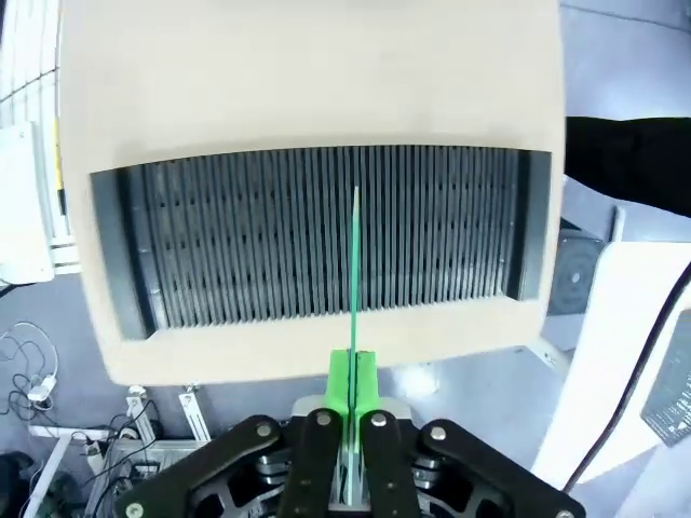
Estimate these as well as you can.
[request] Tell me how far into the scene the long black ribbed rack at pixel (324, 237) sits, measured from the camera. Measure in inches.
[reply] ~15.4 inches
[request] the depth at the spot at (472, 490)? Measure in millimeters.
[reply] ~85 millimeters
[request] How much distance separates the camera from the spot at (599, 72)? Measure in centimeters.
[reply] ~130.0 centimeters
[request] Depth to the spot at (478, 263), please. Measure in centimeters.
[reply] ~43.0 centimeters
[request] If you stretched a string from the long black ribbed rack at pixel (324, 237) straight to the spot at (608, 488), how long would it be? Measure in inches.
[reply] ~138.1 inches
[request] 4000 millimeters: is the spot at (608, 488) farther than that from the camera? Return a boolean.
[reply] False
